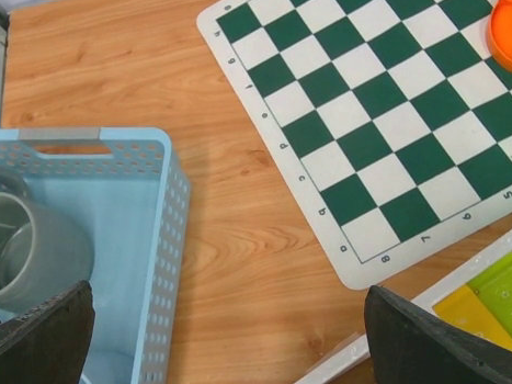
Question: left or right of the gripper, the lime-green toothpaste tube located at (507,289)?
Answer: Right

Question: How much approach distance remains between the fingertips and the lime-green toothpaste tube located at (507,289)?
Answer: 4.2 in

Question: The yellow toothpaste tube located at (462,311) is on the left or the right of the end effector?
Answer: Right

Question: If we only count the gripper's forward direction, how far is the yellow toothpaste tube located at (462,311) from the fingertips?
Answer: 3.9 in

